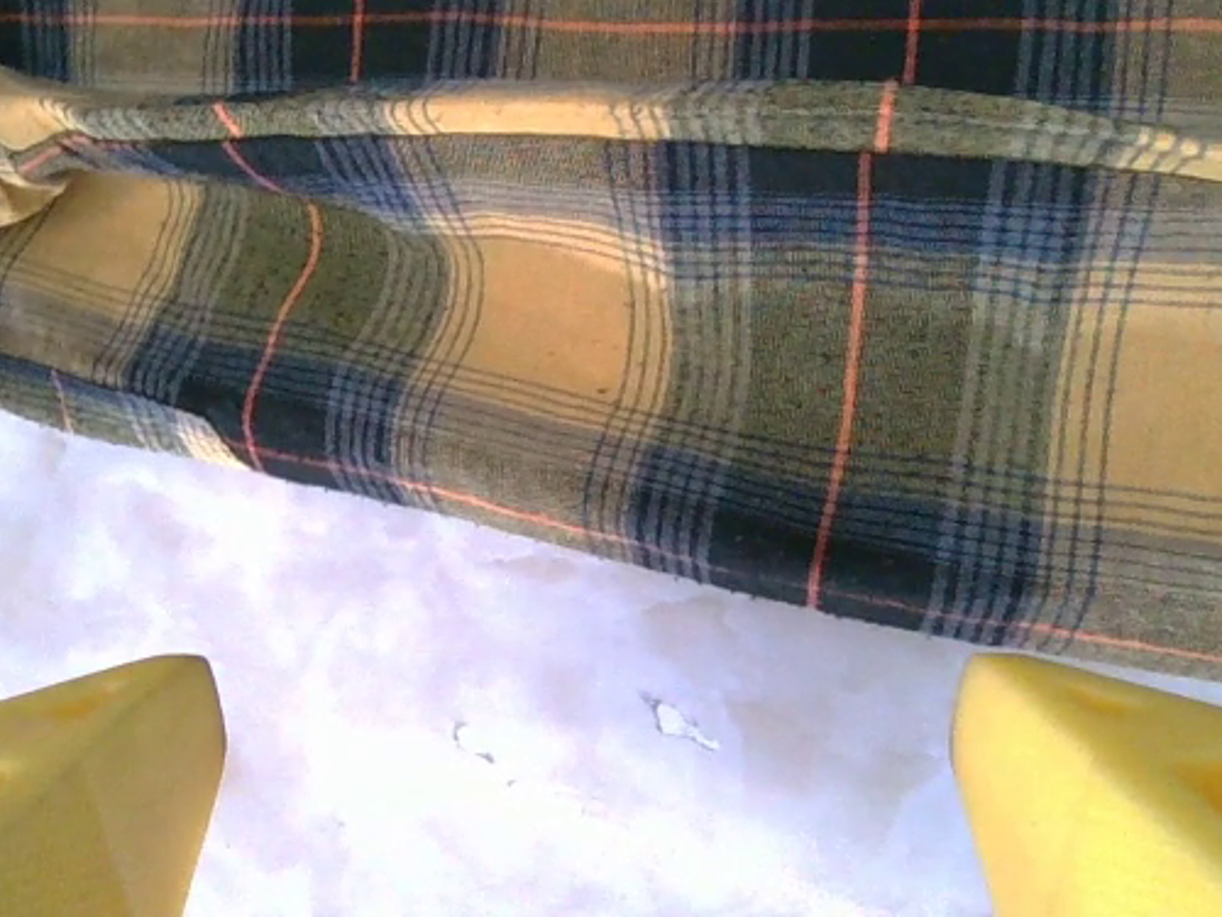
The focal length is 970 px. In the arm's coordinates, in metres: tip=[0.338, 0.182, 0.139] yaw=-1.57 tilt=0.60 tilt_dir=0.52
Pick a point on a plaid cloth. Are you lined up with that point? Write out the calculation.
Plaid cloth: pixel (790, 172)
Going straight down, the gripper lands at: (752, 548)
Offset right in the picture ≈ 0.010 m
Offset up in the picture ≈ 0.074 m
Picture right, in the arm's axes = (cos(yaw), sin(yaw)) = (cos(-1.57), sin(-1.57)) = (0.001, -1.000)
Picture up, in the arm's axes = (-sin(yaw), cos(yaw)) = (1.000, 0.001)
Move = offset right * picture right + offset up * picture up = 0.010 * (0.001, -1.000) + 0.074 * (1.000, 0.001) = (0.074, -0.010) m
New position = tip + move = (0.338, 0.182) + (0.074, -0.010) = (0.412, 0.172) m
Distance to move = sqrt(0.074^2 + (-0.010)^2) = 0.075 m
Lined up (within 0.02 m)? 0.075 >= 0.02, so no
